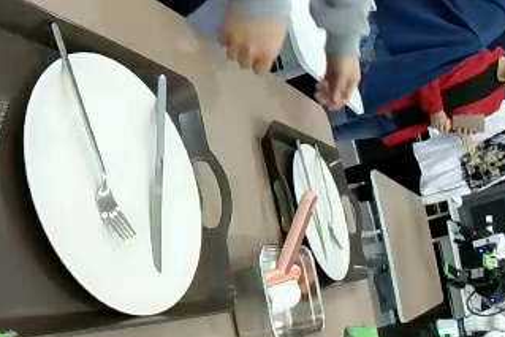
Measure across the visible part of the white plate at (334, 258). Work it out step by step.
Physical span: about 25.7 cm
Opposite edges: (303, 144), (339, 278)
Apparent span = sqrt((339 - 303)^2 + (278 - 144)^2) = 139 px
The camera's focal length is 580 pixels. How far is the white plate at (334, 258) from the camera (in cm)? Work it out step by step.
Distance from the camera = focal length * physical span / apparent span = 580 * 25.7 / 139 = 107.2 cm
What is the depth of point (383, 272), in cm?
211.4
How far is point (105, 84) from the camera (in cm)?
55.7
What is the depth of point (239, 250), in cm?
74.8
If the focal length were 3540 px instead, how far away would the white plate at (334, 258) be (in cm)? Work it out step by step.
Distance from the camera = focal length * physical span / apparent span = 3540 * 25.7 / 139 = 654.5 cm
